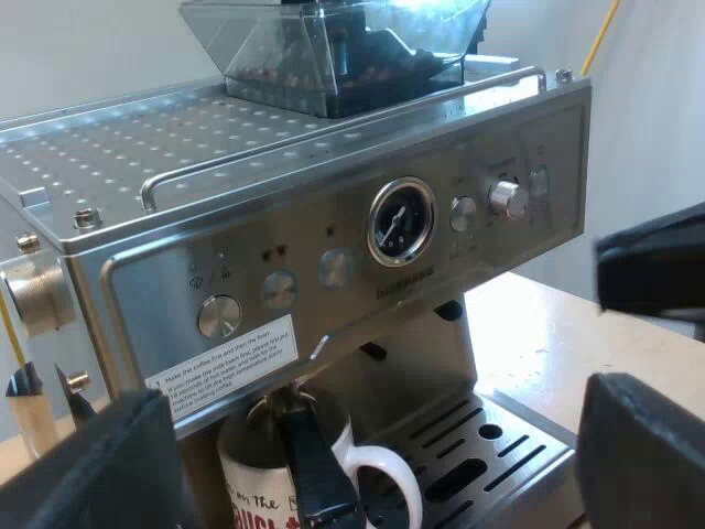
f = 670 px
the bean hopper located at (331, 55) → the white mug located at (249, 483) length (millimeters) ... 238
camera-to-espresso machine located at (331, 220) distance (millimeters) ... 301
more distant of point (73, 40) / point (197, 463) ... point (73, 40)
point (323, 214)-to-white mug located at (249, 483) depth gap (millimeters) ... 80
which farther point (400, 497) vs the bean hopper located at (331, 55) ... point (400, 497)
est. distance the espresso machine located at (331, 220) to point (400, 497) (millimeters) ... 251
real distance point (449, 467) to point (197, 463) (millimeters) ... 183
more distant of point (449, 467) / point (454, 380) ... point (454, 380)
